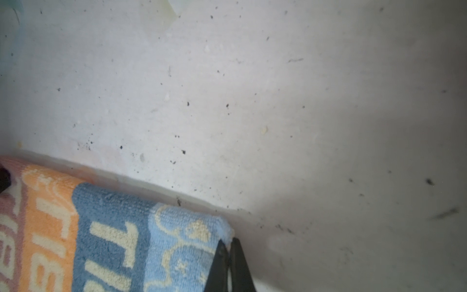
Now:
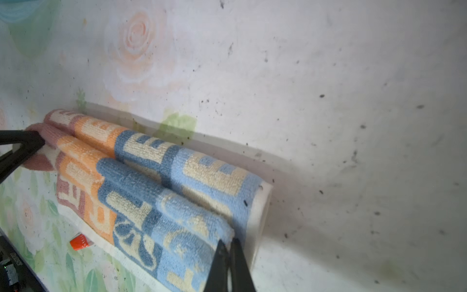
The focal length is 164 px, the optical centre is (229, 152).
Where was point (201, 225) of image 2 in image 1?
moved
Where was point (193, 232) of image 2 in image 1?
moved
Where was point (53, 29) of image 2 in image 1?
out of view
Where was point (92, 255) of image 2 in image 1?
out of view
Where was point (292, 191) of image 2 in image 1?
out of view
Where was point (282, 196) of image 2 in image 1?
out of view
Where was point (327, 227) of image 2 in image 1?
out of view
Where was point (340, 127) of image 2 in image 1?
out of view
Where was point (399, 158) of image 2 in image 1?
out of view
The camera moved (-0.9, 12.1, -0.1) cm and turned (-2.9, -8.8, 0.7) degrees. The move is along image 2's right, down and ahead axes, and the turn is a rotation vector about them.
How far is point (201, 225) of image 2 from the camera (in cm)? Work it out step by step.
Match in image 1: it moved, so can't triangulate
Depth by eye ≈ 9.7 cm
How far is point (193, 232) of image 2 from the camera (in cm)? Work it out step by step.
Match in image 1: it moved, so can't triangulate
Depth by eye ≈ 10.2 cm
